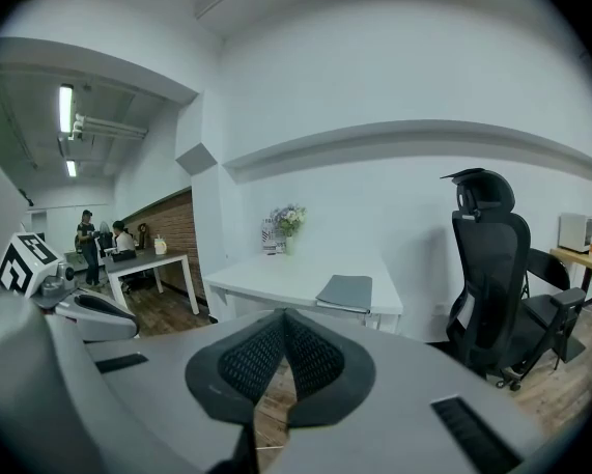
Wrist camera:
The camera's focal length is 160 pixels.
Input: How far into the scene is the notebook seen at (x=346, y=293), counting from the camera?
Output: 47.6 centimeters.
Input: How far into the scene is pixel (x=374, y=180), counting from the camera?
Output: 86.2 centimeters.
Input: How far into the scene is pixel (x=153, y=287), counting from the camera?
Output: 213.5 centimeters.
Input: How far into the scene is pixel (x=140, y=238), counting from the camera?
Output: 220.0 centimeters.
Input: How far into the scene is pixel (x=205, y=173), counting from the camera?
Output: 114.5 centimeters.
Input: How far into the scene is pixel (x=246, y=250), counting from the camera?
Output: 129.7 centimeters.
